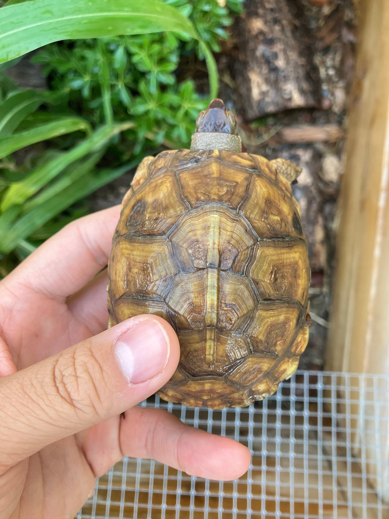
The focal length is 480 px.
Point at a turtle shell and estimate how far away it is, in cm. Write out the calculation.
Position in the image: (215, 272)
Endpoints: (184, 149), (249, 403)
Apparent size = √((249 - 184)² + (403 - 149)²) = 262 px
Physical size ≈ 10.3 cm
Depth = focal length · physical size / apparent size = 480 · 10.3 / 262 = 18.9 cm
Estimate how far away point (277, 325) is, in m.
0.193
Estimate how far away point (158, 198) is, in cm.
19.6
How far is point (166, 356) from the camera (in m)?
0.174
